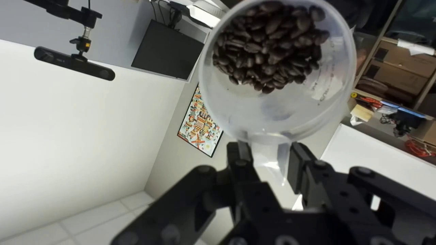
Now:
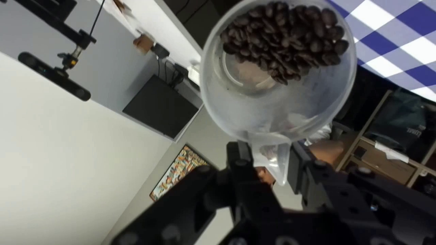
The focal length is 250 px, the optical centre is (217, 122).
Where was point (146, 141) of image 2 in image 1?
[160, 88]
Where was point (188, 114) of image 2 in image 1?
[195, 51]
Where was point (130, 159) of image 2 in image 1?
[150, 108]
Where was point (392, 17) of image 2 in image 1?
out of view
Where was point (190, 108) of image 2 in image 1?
[196, 44]
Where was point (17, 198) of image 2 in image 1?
[65, 166]
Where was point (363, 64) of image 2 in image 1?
out of view
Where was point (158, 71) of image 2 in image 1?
[155, 14]
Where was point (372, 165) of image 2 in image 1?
[395, 65]
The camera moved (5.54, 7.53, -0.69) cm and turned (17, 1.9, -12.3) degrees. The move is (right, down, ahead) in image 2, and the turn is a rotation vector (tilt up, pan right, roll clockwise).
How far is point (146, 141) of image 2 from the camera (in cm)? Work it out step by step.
Same point in image 1: (160, 88)
Lens distortion: small
Without the rotation = (160, 88) rotated by (-17, -1.9, 12.3) degrees = (152, 150)
Parallax in y = 150 - 141 = 9 px, too small to triangulate
Depth by eye: about 218.4 cm
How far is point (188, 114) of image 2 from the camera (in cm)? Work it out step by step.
Same point in image 1: (195, 51)
Lens distortion: small
Without the rotation = (195, 51) rotated by (-17, -1.9, 12.3) degrees = (195, 123)
Parallax in y = 123 - 114 = 9 px, too small to triangulate
Depth by eye: about 205.4 cm
